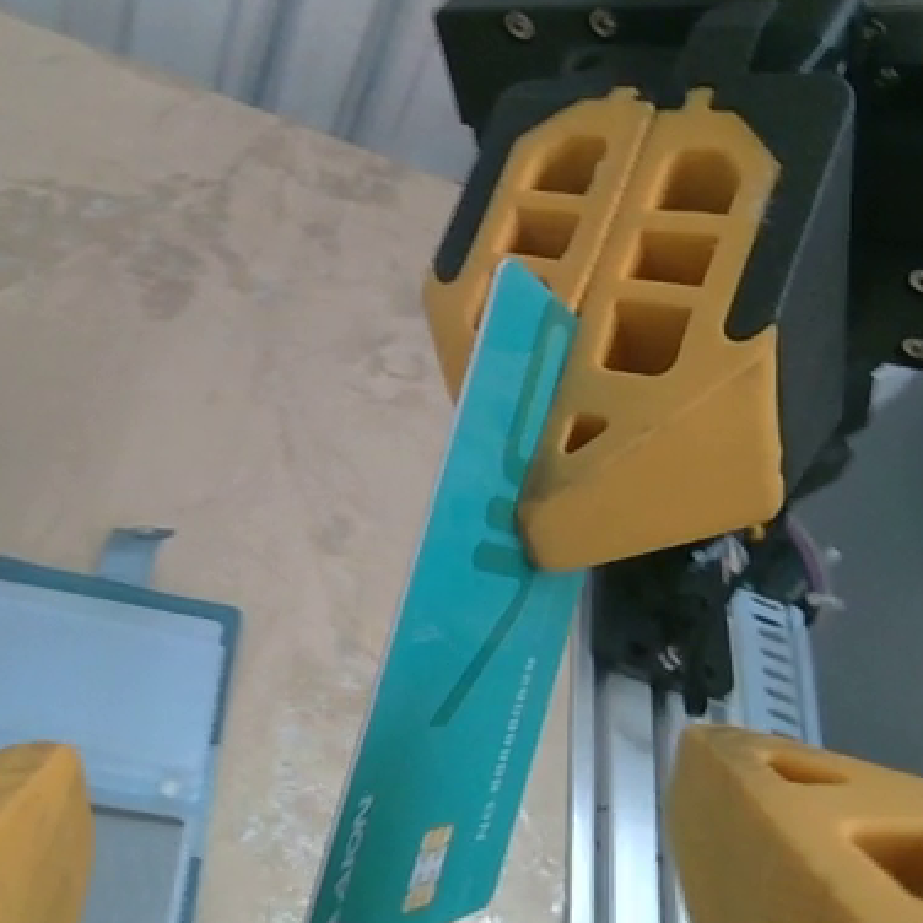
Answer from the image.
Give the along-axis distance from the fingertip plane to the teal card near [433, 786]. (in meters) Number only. 0.020
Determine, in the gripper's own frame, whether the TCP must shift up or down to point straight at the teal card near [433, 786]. down
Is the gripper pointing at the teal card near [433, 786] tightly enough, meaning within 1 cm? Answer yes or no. no
